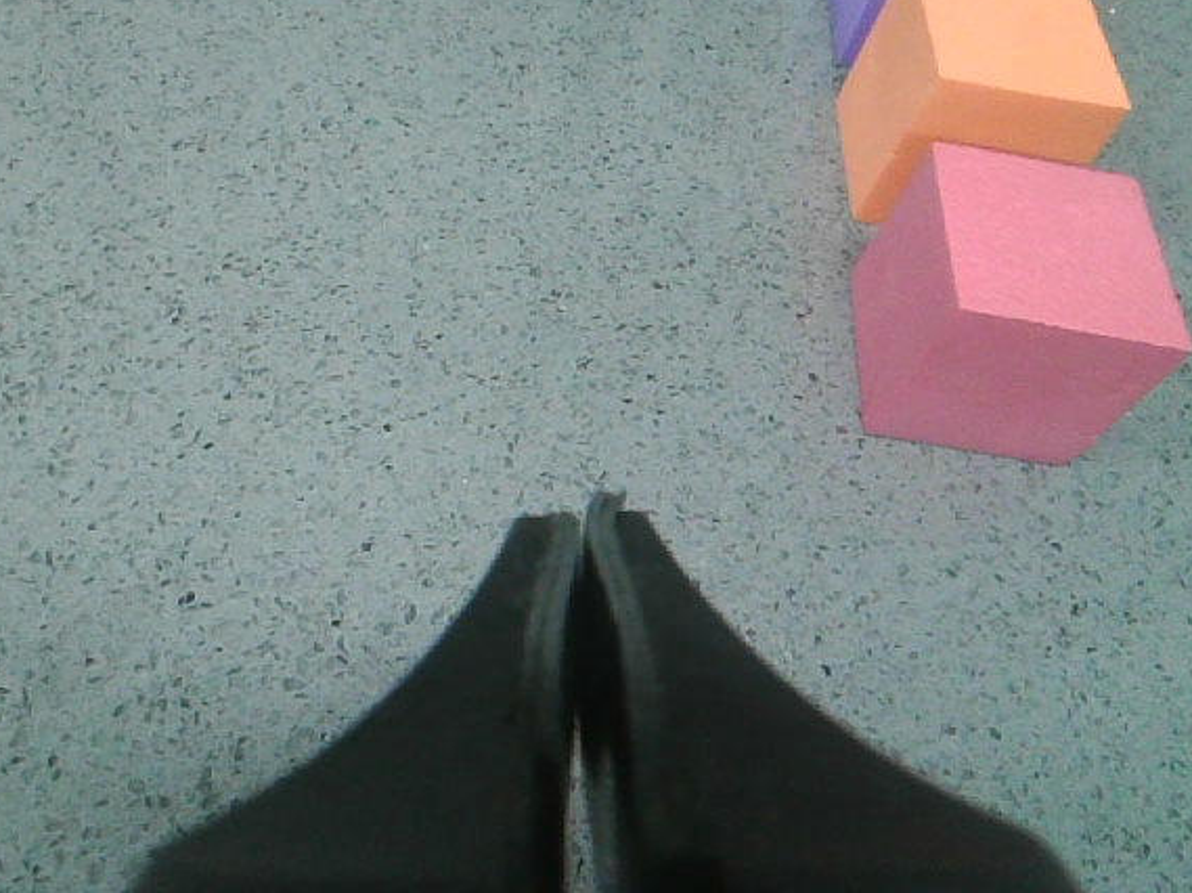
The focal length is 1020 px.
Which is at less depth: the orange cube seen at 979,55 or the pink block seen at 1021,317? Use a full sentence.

Of the orange cube seen at 979,55 and the pink block seen at 1021,317, the shallower in depth is the pink block.

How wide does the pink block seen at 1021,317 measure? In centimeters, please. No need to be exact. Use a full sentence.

The real width of the pink block seen at 1021,317 is roughly 9 cm.

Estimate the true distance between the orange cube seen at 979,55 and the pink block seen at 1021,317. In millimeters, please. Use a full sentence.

A string stretched from the orange cube seen at 979,55 to the pink block seen at 1021,317 would measure 94 mm.

